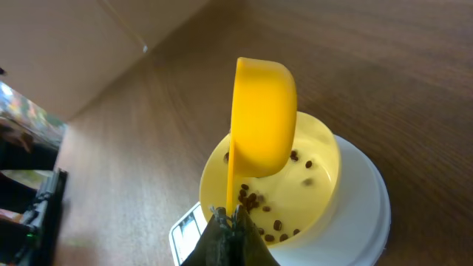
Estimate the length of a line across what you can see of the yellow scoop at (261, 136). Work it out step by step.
Actual size ≈ 2.9 cm
Edge pixels: (231, 135), (293, 139)
Apparent size = sqrt((293 - 231)^2 + (139 - 135)^2) = 62 px
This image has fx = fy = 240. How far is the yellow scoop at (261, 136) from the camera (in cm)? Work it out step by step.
Distance = focal length * actual size / apparent size = 240 * 2.9 / 62 = 11.2 cm
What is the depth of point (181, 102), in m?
0.510
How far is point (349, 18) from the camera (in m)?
0.392
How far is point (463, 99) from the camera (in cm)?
23.0
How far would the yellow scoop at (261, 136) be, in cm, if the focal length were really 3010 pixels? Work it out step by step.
Distance = focal length * actual size / apparent size = 3010 * 2.9 / 62 = 140.8 cm
